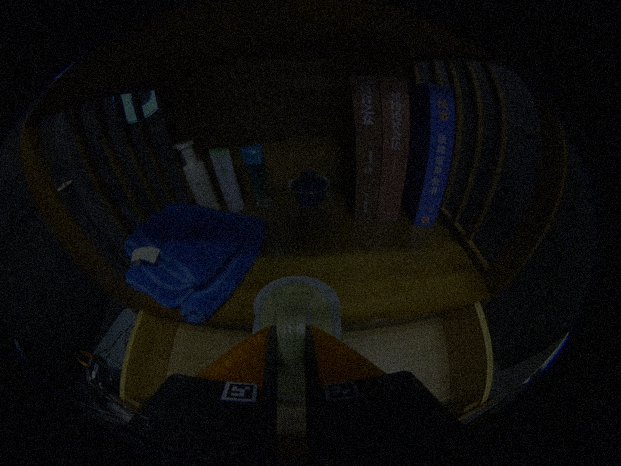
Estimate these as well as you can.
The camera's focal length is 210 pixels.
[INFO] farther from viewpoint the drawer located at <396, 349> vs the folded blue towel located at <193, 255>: the drawer
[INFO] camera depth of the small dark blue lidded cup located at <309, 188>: 0.35 m
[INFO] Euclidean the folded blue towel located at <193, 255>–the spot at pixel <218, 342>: 0.19 m
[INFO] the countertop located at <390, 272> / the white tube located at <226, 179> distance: 0.32 m
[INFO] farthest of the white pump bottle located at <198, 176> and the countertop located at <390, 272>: the white pump bottle
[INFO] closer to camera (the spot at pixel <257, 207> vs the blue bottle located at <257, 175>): the blue bottle located at <257, 175>
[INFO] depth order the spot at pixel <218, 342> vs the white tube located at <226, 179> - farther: the white tube located at <226, 179>
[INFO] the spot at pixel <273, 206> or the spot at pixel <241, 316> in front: the spot at pixel <241, 316>
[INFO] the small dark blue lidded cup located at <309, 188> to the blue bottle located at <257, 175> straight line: 0.10 m
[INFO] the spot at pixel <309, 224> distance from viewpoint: 0.35 m
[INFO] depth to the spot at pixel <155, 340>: 0.23 m
